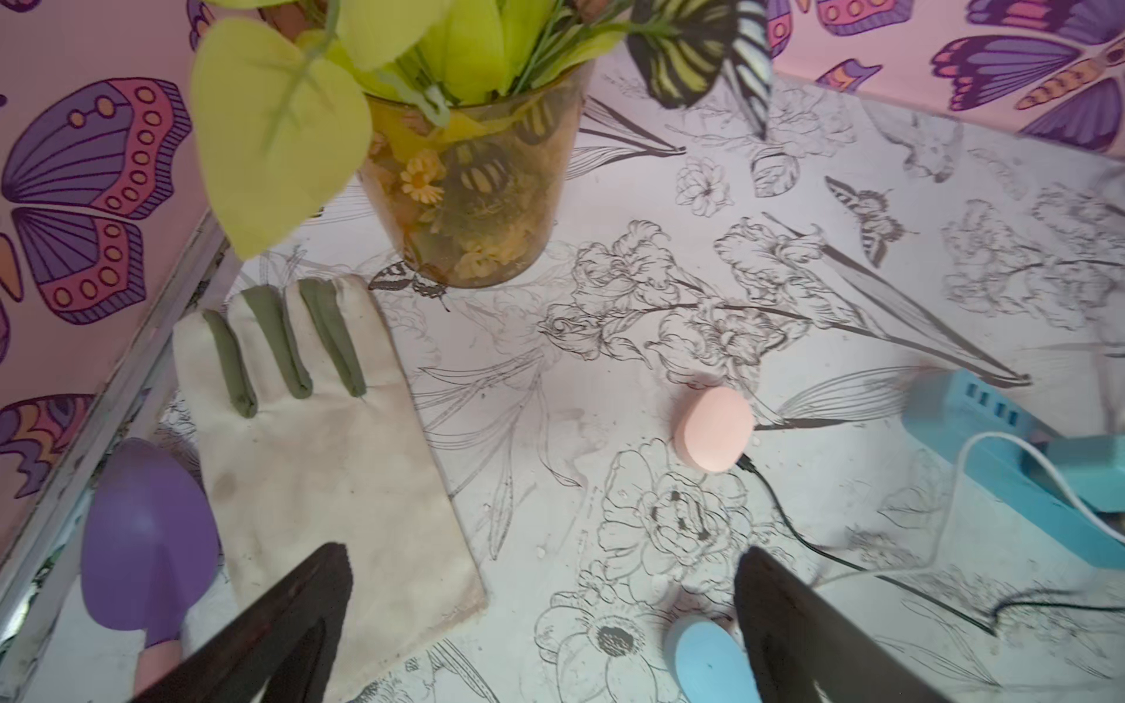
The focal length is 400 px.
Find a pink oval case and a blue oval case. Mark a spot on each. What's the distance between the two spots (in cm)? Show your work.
Pink oval case: at (713, 429), depth ~ 26.9 cm
Blue oval case: at (709, 661), depth ~ 22.5 cm
Gap across the image ~ 11.7 cm
Depth gap = 26.9 - 22.5 = 4.4 cm
Straight-line distance = sqrt(gap across the image**2 + depth gap**2) = sqrt(11.7**2 + 4.4**2) = 12.5 cm
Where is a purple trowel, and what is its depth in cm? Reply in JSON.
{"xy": [145, 541], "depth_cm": 23.2}
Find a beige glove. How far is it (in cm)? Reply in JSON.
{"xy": [316, 439], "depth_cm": 26.0}
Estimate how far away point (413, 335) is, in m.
0.300
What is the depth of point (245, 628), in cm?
6.9
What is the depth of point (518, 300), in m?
0.316
